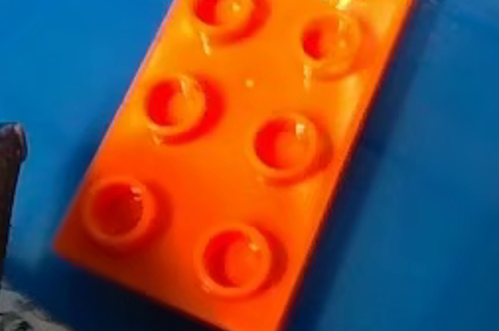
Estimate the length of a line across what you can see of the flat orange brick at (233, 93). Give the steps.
True size ≈ 3.0 cm
Endpoints: (146, 58), (354, 143)
Size in the image = √((354 − 146)² + (143 − 58)²) = 225 px
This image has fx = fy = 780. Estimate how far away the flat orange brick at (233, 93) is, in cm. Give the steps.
Distance = focal length × true size ÷ size in the image = 780 × 3.0 ÷ 225 = 10.4 cm
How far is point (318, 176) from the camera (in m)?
0.10
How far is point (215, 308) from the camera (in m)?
0.10
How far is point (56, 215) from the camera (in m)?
0.11
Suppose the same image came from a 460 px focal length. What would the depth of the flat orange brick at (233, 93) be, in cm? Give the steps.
Distance = focal length × true size ÷ size in the image = 460 × 3.0 ÷ 225 = 6.1 cm
